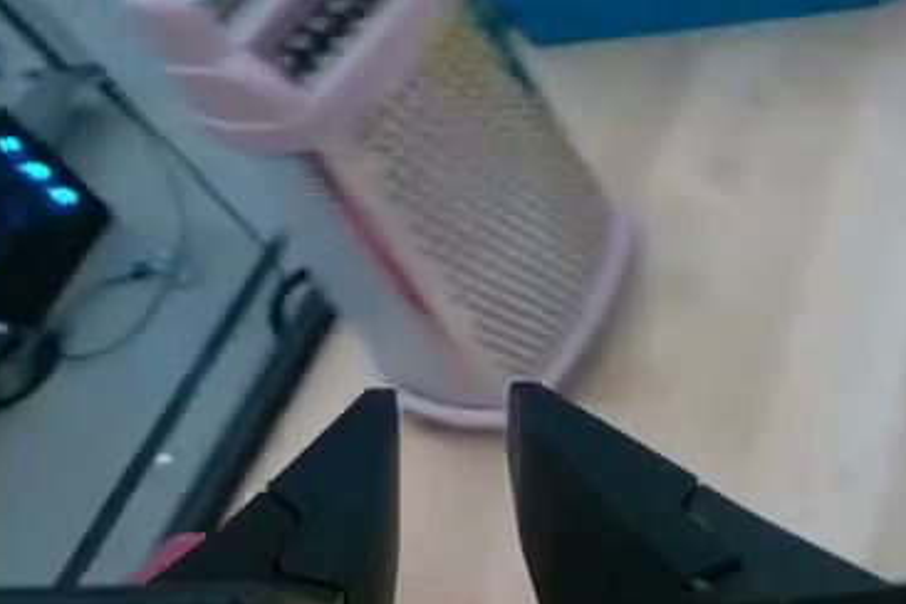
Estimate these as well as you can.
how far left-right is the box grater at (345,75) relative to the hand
1.9 centimetres left
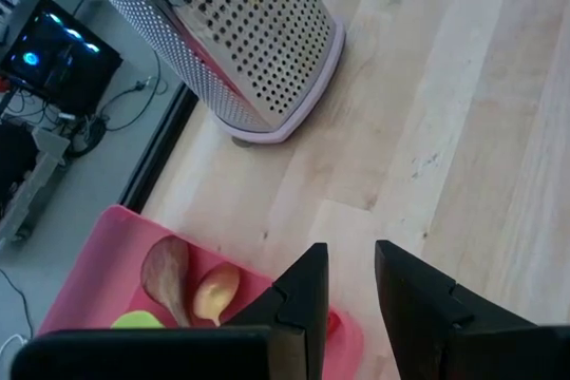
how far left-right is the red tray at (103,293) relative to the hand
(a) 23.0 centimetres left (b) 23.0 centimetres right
a
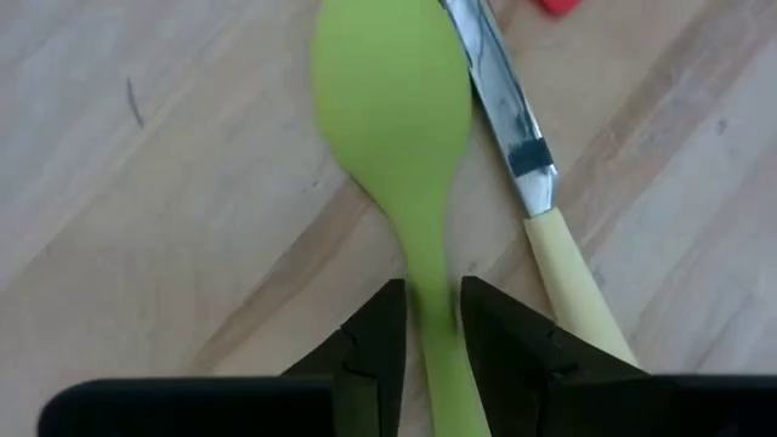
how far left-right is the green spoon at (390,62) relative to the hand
1.1 centimetres left
